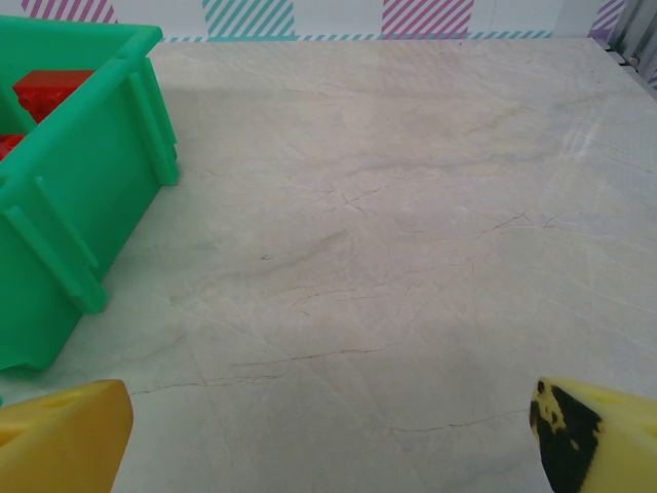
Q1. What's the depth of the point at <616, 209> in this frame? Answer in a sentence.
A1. Seen from the camera, the point at <616, 209> lies at a depth of 0.23 m.

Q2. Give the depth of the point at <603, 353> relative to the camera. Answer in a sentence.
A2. Relative to the camera, the point at <603, 353> sits at a depth of 0.17 m.

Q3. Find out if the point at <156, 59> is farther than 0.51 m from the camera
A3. no

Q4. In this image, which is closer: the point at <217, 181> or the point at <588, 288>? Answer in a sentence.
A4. Weighing the point at <217, 181> against the point at <588, 288> for camera distance, the nearer is the point at <588, 288>.

